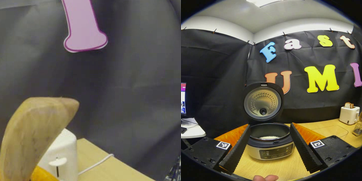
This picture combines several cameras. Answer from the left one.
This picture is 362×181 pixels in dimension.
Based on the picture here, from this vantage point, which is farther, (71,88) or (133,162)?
(133,162)

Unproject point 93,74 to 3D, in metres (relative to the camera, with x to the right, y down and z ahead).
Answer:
(0.011, -0.061, 0.584)

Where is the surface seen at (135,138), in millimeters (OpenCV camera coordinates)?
(195, 202, 660)

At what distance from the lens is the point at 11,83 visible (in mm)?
474

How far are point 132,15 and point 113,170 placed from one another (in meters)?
0.599

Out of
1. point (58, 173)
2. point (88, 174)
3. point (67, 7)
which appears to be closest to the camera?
point (58, 173)

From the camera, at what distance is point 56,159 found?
12.99 inches

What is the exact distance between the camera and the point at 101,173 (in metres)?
0.435

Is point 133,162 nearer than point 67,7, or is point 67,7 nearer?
point 67,7

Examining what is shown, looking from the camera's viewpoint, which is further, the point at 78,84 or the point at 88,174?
the point at 78,84

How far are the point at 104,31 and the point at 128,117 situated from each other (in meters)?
0.358

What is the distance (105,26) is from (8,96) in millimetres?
428

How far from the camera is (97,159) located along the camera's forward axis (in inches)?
19.96

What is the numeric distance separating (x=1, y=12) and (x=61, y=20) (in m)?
0.193

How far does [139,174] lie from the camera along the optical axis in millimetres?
412

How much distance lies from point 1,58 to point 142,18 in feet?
1.846

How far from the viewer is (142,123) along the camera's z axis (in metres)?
0.660

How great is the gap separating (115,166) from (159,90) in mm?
369

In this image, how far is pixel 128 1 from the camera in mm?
611

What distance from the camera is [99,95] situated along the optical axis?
0.615 m

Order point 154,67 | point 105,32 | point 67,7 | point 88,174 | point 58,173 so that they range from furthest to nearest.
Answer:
point 154,67 → point 105,32 → point 67,7 → point 88,174 → point 58,173

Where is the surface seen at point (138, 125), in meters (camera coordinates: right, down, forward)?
(0.203, 0.146, 0.659)

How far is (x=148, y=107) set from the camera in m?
0.660
